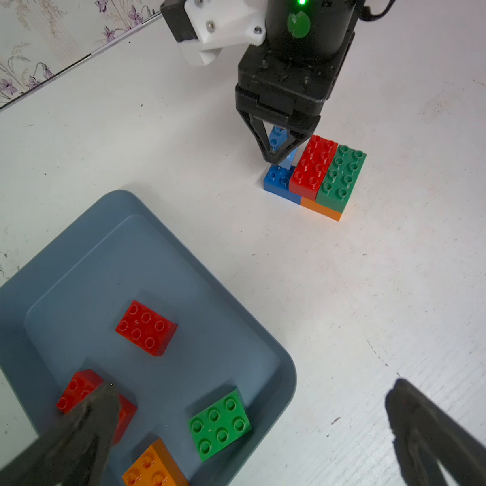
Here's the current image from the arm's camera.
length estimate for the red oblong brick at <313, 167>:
6.7 cm
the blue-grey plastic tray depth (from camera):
28.7 cm
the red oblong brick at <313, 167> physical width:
3.2 cm
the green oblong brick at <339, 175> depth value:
28.7 cm
